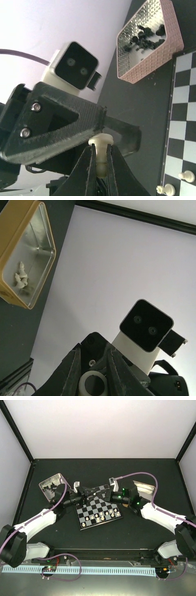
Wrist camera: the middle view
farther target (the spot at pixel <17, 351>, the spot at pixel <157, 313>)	The spot at pixel <17, 351>.
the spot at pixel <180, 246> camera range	75.5cm.
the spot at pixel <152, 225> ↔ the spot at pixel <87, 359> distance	75.0cm.
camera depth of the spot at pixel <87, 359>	17.0cm.
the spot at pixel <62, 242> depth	70.1cm.
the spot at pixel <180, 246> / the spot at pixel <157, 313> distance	69.8cm.
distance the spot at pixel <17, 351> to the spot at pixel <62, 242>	44.3cm.
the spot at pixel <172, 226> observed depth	74.3cm.
